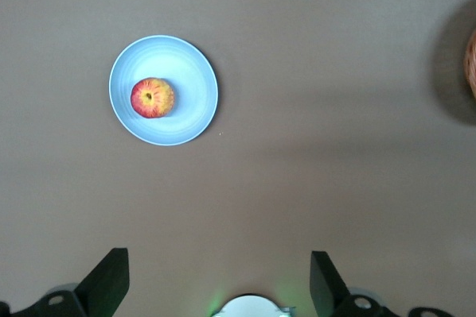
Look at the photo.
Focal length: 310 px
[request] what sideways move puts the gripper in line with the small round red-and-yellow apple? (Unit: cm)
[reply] 13.7 to the left
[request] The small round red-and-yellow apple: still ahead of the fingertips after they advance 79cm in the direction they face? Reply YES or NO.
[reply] NO
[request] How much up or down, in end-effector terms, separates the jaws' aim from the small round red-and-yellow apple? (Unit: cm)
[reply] 12.3 up
